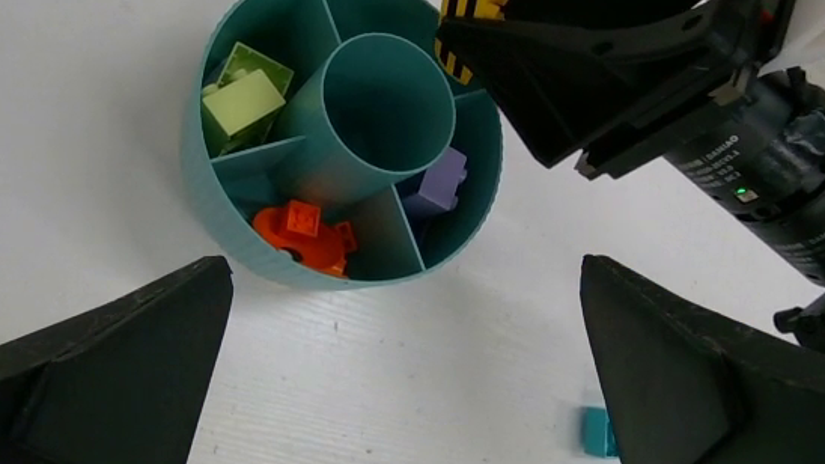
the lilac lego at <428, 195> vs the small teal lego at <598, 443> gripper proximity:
the lilac lego
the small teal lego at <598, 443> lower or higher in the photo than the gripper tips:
lower
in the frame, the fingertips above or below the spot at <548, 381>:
above
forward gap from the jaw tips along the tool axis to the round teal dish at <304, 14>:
0.17 m
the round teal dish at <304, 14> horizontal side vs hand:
left
